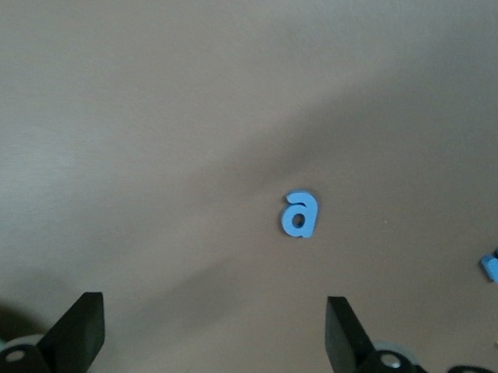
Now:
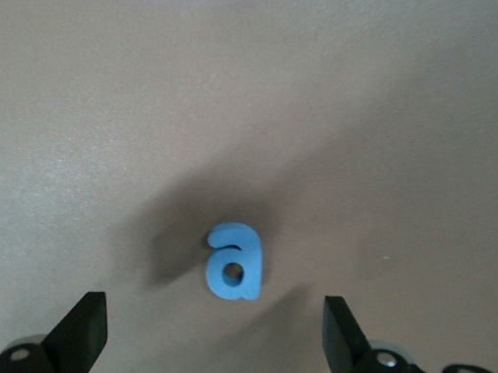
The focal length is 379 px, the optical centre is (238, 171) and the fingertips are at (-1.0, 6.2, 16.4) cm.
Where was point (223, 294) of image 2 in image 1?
[290, 232]
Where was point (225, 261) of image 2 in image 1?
[295, 212]
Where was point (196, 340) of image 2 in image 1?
[268, 260]
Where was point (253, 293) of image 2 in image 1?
[309, 234]
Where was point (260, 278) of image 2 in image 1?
[314, 224]
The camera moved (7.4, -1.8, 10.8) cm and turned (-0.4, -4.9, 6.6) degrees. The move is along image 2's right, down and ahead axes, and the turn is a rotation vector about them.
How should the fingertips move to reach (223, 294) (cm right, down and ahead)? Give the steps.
Same point in image 1: (290, 232)
Lens distortion: small
Without the rotation = (290, 232) rotated by (0.4, 4.9, -6.6) degrees = (330, 222)
Parallax in x = 330 - 223 = 107 px
Pixels from centre = 330 - 238 = 92 px
Depth = (focal length · move right - pixels from centre · move ahead) / parallax = (379 · 7.4 - 92 · 10.8) / 107 = (2804.6 - 993.6) / 107 = 1811 / 107 = 16.9 cm
Right of the camera = (x - centre x) · depth / focal length = (223 - 238) · 16.9 / 379 = -0.7 cm
Down from the camera = (y - centre y) · depth / focal length = (294 - 171) · 16.9 / 379 = 5.5 cm
Offset = (right, down, depth) - fingertips = (-0.7, 5.5, 16.9) - (-1.0, 6.2, 16.4) = (0.3, -0.7, 0.5) cm
Between the fingers? maybe
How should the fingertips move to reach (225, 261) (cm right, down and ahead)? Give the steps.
Same point in image 1: (295, 212)
Lens distortion: small
Without the rotation = (295, 212) rotated by (0.4, 4.9, -6.6) degrees = (333, 201)
Parallax in x = 333 - 225 = 108 px
Pixels from centre = 333 - 238 = 95 px
Depth = (focal length · move right - pixels from centre · move ahead) / parallax = (379 · 7.4 - 95 · 10.8) / 108 = (2804.6 - 1026) / 108 = 1778.6 / 108 = 16.5 cm
Right of the camera = (x - centre x) · depth / focal length = (225 - 238) · 16.5 / 379 = -0.6 cm
Down from the camera = (y - centre y) · depth / focal length = (261 - 171) · 16.5 / 379 = 3.9 cm
Offset = (right, down, depth) - fingertips = (-0.6, 3.9, 16.5) - (-1.0, 6.2, 16.4) = (0.4, -2.3, 0.1) cm
Between the fingers? no
